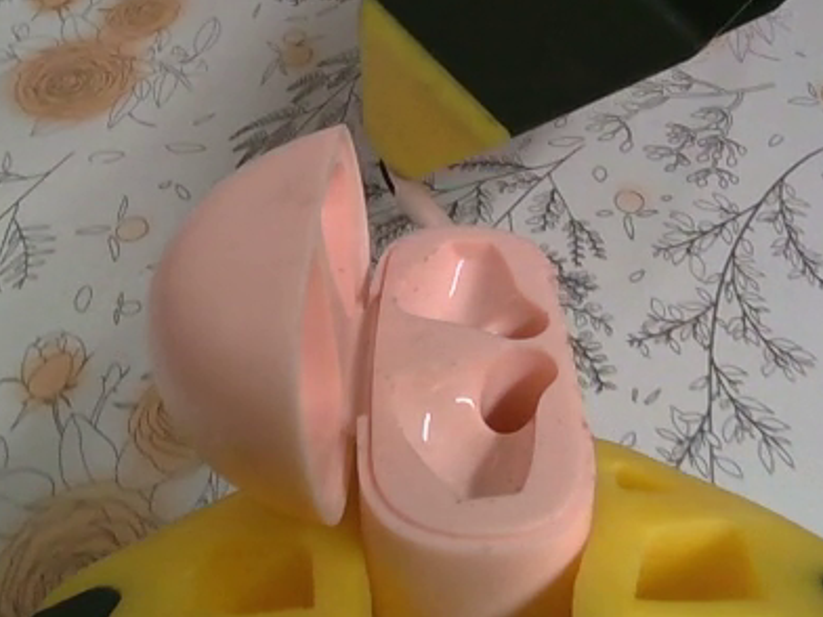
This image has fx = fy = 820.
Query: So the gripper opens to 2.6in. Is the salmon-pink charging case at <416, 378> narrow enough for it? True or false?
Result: True.
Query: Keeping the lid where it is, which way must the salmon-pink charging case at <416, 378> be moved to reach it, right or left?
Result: left
